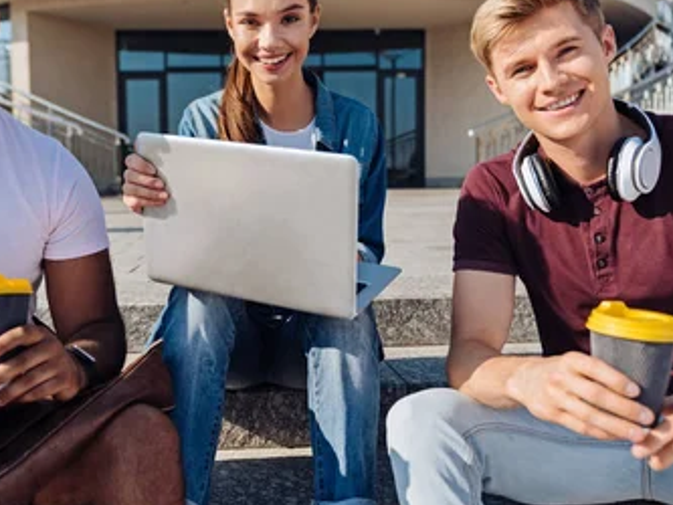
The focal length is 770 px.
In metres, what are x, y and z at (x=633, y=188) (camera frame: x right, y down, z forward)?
(0.67, -0.14, 1.83)

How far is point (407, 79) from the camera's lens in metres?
16.6

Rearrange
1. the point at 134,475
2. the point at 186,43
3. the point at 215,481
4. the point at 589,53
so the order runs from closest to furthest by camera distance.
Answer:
the point at 134,475
the point at 589,53
the point at 215,481
the point at 186,43

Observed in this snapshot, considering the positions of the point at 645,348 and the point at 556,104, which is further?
the point at 556,104

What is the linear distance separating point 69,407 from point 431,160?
15428mm

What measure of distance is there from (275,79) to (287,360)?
2.79ft

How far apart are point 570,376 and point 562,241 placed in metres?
0.59

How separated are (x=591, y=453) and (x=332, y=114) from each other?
123 centimetres

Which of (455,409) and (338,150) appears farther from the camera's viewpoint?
(338,150)

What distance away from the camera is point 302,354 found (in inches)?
88.2

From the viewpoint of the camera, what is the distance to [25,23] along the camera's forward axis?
13.1 meters

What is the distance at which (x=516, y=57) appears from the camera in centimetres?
187

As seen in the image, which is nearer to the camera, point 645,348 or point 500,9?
point 645,348

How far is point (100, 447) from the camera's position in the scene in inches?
62.3

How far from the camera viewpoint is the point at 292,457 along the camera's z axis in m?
2.55

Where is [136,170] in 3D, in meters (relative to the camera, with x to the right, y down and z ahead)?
(-0.49, -0.20, 1.84)

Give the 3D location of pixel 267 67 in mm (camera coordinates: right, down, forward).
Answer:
(-210, -560, 2314)

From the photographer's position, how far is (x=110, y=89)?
1549 cm

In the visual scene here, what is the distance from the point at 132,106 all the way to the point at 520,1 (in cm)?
1489

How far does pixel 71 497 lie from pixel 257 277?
2.13ft

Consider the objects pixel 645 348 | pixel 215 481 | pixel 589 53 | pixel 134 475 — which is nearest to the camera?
pixel 645 348

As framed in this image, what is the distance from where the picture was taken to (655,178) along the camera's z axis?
186 centimetres

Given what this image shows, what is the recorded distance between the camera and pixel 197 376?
1.90 m
